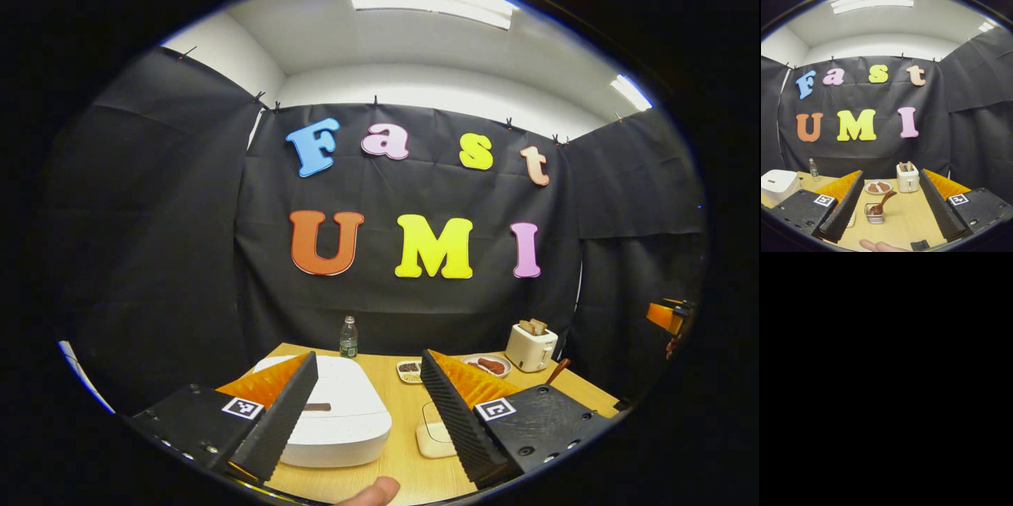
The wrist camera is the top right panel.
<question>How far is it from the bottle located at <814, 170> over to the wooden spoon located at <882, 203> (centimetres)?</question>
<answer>That's roughly 61.3 centimetres.</answer>
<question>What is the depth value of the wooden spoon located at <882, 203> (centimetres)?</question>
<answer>It's roughly 37.0 centimetres from the lens.</answer>
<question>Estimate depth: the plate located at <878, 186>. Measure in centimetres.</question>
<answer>I'd say 68.8 centimetres.</answer>
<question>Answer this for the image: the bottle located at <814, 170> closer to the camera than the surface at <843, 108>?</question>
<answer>yes</answer>
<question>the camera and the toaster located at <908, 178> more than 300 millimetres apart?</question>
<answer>yes</answer>
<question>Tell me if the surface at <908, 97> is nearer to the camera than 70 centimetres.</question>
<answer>no</answer>
